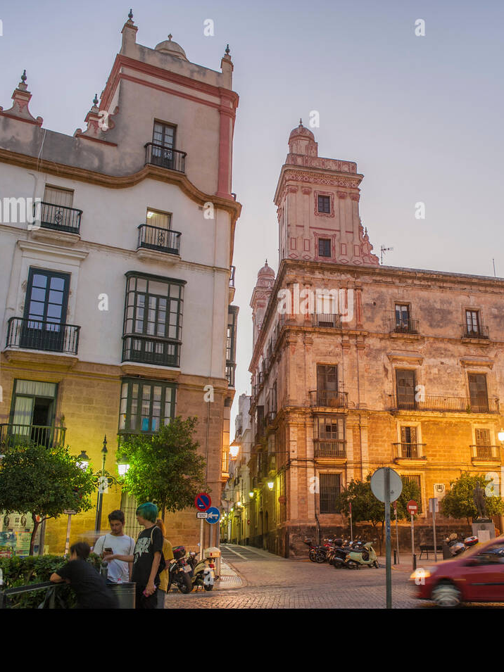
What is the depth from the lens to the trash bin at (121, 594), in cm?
641.0
